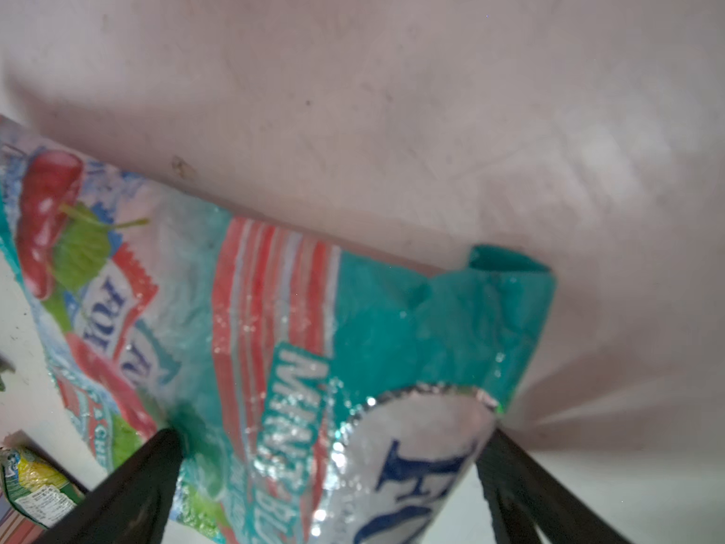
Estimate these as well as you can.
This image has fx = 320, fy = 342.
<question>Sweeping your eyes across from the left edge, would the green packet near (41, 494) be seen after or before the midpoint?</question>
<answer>before</answer>
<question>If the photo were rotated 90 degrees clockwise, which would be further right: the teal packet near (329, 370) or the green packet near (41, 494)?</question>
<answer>the teal packet</answer>
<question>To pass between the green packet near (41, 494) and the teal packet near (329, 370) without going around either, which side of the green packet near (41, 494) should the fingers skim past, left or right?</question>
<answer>right</answer>
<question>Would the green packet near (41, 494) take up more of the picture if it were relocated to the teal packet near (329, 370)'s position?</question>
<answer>yes</answer>
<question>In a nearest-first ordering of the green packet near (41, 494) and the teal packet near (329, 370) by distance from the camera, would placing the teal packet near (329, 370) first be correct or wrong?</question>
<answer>correct</answer>
